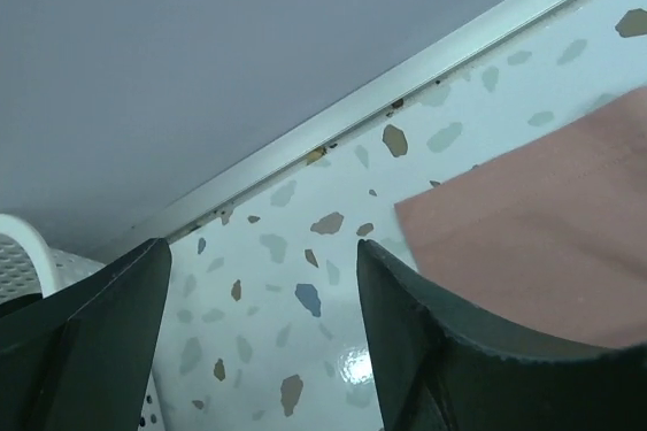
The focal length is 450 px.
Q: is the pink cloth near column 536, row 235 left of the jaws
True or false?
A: False.
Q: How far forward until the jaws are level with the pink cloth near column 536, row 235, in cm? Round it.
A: 4 centimeters.
